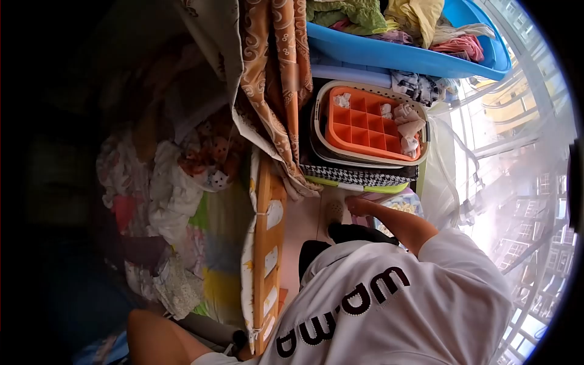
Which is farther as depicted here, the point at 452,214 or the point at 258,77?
the point at 452,214

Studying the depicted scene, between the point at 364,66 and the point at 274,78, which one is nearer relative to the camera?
the point at 274,78

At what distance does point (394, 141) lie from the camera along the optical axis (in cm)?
50.7

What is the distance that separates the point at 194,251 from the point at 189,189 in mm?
315

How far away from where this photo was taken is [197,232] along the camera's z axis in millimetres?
803

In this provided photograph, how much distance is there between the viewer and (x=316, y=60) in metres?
0.491

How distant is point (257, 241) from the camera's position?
22.09 inches

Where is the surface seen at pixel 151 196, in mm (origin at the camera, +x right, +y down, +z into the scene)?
(-787, 57, 791)

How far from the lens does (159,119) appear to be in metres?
0.838

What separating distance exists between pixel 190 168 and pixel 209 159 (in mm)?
101

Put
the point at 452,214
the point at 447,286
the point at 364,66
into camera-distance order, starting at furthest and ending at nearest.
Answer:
the point at 452,214, the point at 364,66, the point at 447,286

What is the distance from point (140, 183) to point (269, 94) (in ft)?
3.186

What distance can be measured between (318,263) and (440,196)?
2.094 ft

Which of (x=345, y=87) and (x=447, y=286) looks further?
(x=345, y=87)

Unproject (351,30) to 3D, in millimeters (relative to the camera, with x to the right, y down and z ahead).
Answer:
(131, -374, 322)

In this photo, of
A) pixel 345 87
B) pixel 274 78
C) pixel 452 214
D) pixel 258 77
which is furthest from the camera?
pixel 452 214

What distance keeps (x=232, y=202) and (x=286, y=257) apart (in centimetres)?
53.7

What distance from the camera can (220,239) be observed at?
785 mm

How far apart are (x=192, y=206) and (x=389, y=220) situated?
2.657ft

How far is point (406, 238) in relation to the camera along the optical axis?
0.340 metres

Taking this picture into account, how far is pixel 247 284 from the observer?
556 millimetres

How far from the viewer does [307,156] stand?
0.727 meters

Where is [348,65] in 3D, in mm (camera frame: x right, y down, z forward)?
(159, -371, 478)
